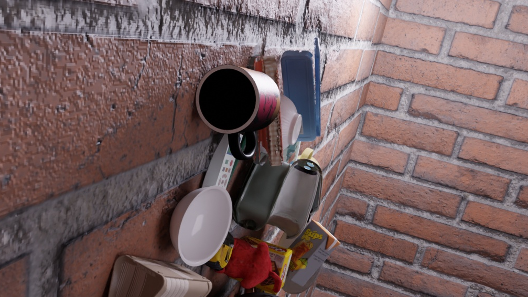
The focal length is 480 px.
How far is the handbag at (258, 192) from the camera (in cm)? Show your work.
Endpoints: (271, 165), (244, 228)
Real size ≈ 12.4 cm
Apparent size = sqrt((271 - 244)^2 + (228 - 165)^2) = 69 px
Depth = focal length * real size / apparent size = 480 * 12.4 / 69 = 86.3 cm
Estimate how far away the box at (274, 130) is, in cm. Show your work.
Endpoints: (269, 56), (271, 165)
Real size ≈ 17.7 cm
Apparent size = sqrt((271 - 269)^2 + (165 - 56)^2) = 109 px
Depth = focal length * real size / apparent size = 480 * 17.7 / 109 = 77.9 cm
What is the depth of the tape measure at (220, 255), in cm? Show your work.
Endpoints: (234, 238), (211, 268)
Real size ≈ 6.4 cm
Apparent size = sqrt((234 - 211)^2 + (268 - 238)^2) = 38 px
Depth = focal length * real size / apparent size = 480 * 6.4 / 38 = 80.8 cm
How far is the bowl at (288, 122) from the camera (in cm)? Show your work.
Endpoints: (281, 94), (288, 146)
Real size ≈ 9.9 cm
Apparent size = sqrt((288 - 281)^2 + (146 - 94)^2) = 52 px
Depth = focal length * real size / apparent size = 480 * 9.9 / 52 = 91.4 cm
